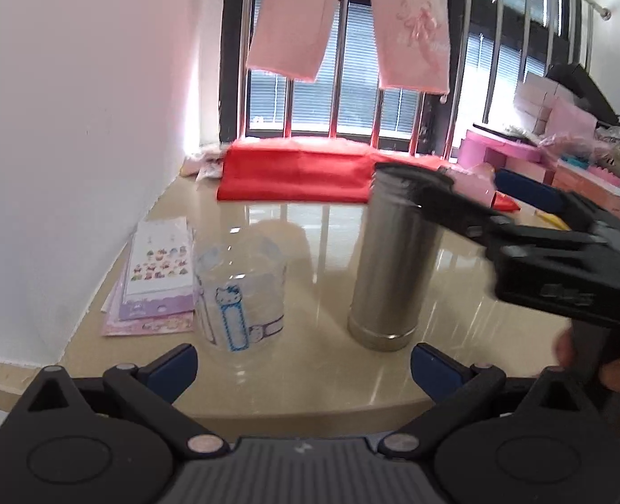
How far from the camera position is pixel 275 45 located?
27.25 inches

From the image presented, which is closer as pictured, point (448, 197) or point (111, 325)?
point (448, 197)

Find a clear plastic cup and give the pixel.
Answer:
(243, 296)

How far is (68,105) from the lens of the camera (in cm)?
22.2

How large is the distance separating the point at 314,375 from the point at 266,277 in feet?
0.30

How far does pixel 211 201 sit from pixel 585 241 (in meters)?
0.53

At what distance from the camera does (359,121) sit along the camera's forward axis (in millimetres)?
945

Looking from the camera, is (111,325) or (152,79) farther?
(152,79)

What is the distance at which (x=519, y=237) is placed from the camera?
11.3cm

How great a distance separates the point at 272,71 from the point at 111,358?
2.376 ft

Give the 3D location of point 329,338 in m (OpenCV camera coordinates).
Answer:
(0.017, 0.074, 0.282)

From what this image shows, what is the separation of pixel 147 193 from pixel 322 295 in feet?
1.12

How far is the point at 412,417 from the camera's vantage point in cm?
22.8

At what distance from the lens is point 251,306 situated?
20.9 cm

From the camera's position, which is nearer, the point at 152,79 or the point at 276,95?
the point at 152,79

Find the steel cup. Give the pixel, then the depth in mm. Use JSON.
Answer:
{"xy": [391, 269], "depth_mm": 240}

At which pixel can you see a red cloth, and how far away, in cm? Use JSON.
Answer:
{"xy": [298, 174], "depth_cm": 63.7}

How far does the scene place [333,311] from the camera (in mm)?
316

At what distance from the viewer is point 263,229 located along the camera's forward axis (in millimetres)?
461

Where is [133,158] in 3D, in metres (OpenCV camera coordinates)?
(-0.246, -0.133, 0.411)
